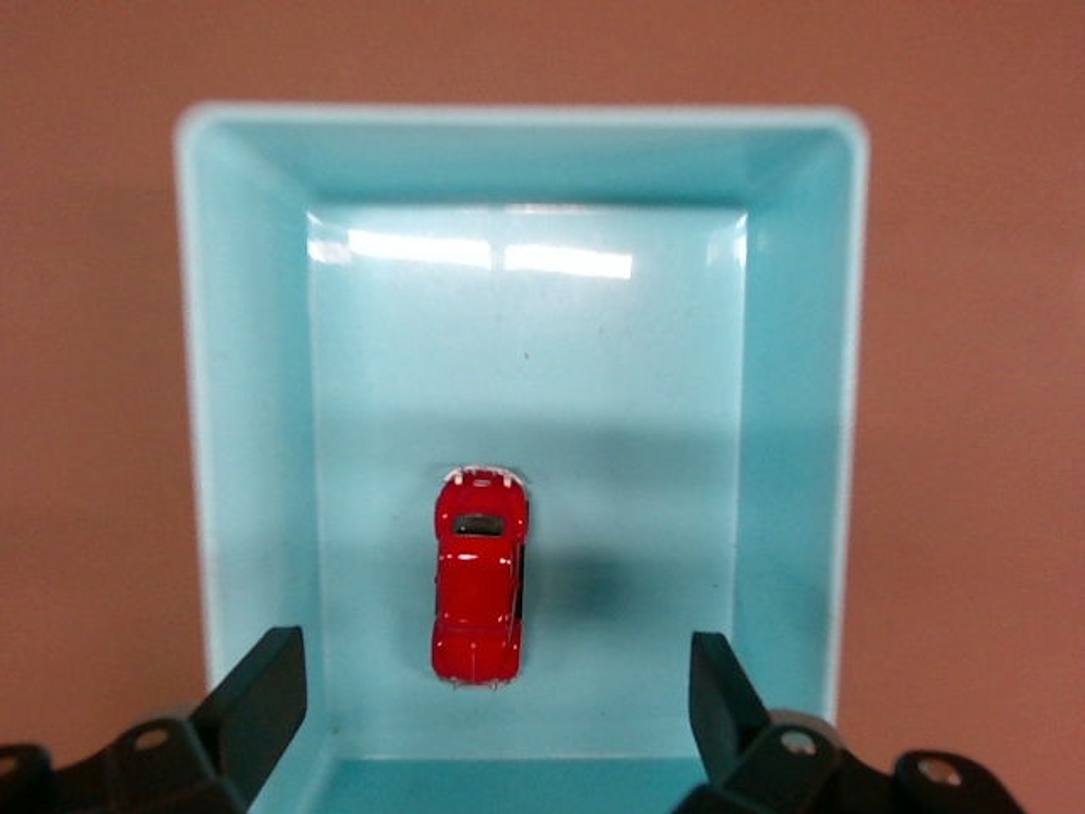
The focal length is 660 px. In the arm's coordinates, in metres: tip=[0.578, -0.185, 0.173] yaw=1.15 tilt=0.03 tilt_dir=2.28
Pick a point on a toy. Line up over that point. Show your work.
Toy: at (480, 567)
Going straight down, the gripper lands at: (516, 508)
Offset right in the image ≈ -0.017 m
Offset up in the image ≈ -0.024 m
Image right, in the arm's axes = (cos(yaw), sin(yaw)) = (cos(1.15), sin(1.15)) = (0.408, 0.913)
Image up, in the arm's axes = (-sin(yaw), cos(yaw)) = (-0.913, 0.408)
Move = offset right × image right + offset up × image up = -0.017 × (0.408, 0.913) + (-0.024) × (-0.913, 0.408) = (0.015, -0.025) m
New position = tip + move = (0.578, -0.185) + (0.015, -0.025) = (0.593, -0.210) m
Distance to move = √(0.015² + (-0.025)²) = 0.029 m
Lined up to begin with (within 0.02 m)? 0.029 ≥ 0.02, so no
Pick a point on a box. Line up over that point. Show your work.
Box: at (799, 426)
Going straight down, the gripper lands at: (516, 508)
Offset right in the image ≈ 0.119 m
Offset up in the image ≈ 0.042 m
Image right, in the arm's axes = (cos(yaw), sin(yaw)) = (cos(1.15), sin(1.15)) = (0.408, 0.913)
Image up, in the arm's axes = (-sin(yaw), cos(yaw)) = (-0.913, 0.408)
Move = offset right × image right + offset up × image up = 0.119 × (0.408, 0.913) + 0.042 × (-0.913, 0.408) = (0.010, 0.126) m
New position = tip + move = (0.578, -0.185) + (0.010, 0.126) = (0.588, -0.059) m
Distance to move = √(0.010² + 0.126²) = 0.126 m
Lined up to begin with (within 0.02 m)? 0.126 ≥ 0.02, so no
